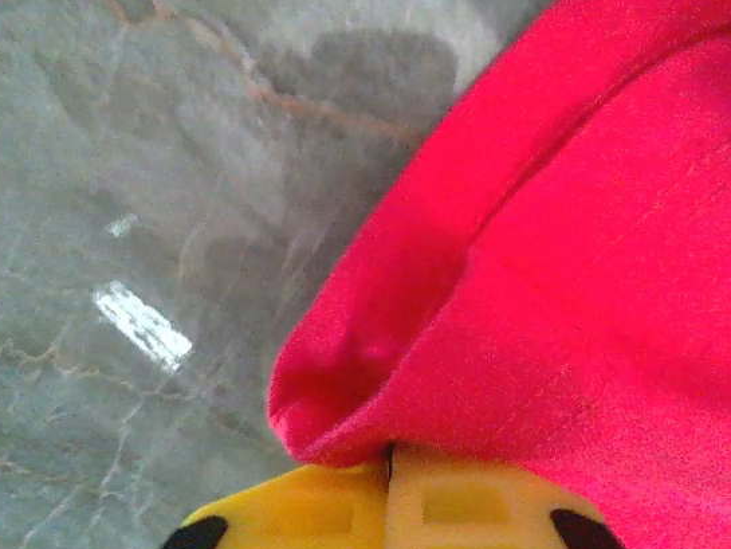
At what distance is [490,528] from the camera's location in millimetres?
61

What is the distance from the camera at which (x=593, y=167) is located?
81 millimetres

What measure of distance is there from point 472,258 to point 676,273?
0.035 meters

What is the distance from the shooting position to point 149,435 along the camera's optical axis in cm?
9.4

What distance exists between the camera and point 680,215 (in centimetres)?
8.3

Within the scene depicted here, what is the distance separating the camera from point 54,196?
82 millimetres

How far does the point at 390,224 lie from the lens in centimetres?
8.2

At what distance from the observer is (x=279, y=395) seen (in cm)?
8.8

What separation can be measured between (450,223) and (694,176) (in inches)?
1.57

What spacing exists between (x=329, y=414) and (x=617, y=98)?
0.067 meters

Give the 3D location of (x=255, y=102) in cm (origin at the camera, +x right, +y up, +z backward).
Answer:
(-1.6, 2.6, -7.8)

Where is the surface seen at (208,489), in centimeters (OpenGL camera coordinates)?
(-2.8, -3.9, -9.8)

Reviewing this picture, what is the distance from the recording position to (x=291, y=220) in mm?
84

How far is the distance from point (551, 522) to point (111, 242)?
0.243 ft

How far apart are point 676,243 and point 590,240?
15 millimetres

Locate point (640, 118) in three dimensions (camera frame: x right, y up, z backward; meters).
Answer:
(0.042, 0.024, -0.079)

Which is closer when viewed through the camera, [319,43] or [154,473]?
[319,43]

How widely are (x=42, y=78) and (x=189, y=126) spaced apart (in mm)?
22

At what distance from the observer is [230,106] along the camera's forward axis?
0.258 feet
